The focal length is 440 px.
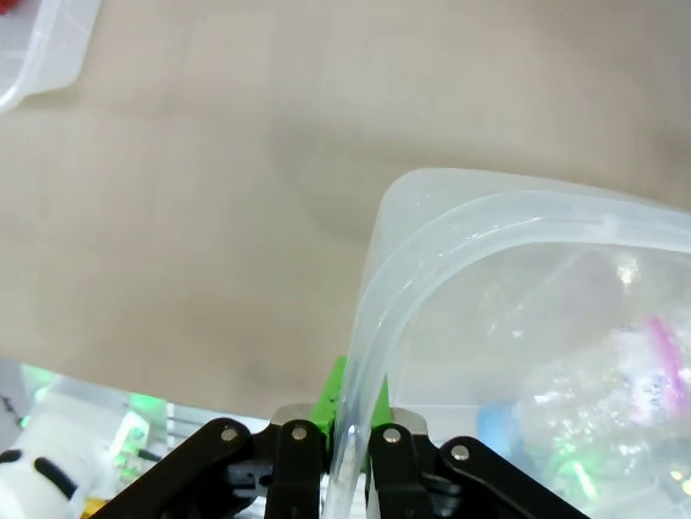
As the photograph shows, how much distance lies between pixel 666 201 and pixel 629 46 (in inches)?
5.98

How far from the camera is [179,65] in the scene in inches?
11.80

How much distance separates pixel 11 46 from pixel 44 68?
13.4cm

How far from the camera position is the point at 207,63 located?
301 mm

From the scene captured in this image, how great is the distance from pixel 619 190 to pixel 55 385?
2.229 feet

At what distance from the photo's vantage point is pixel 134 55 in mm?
294

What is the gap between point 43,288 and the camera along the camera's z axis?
13.47 inches

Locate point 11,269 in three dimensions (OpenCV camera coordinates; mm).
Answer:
(-317, 7, 335)

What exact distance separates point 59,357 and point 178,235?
0.189 metres

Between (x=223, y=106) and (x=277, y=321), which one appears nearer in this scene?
(x=223, y=106)

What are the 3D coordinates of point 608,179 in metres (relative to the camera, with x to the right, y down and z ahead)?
(0.236, -0.073, 0.342)

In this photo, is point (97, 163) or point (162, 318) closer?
point (97, 163)

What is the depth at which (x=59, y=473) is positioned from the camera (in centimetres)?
36.2

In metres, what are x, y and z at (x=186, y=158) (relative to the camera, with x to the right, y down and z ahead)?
(-0.122, -0.079, 0.321)

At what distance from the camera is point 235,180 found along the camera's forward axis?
0.328 m

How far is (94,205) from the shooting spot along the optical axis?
0.325 meters

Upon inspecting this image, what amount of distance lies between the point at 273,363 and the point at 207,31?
280 mm

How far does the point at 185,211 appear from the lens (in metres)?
0.332

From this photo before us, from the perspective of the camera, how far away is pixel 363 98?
316mm

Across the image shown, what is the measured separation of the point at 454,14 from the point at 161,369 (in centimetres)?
39.2
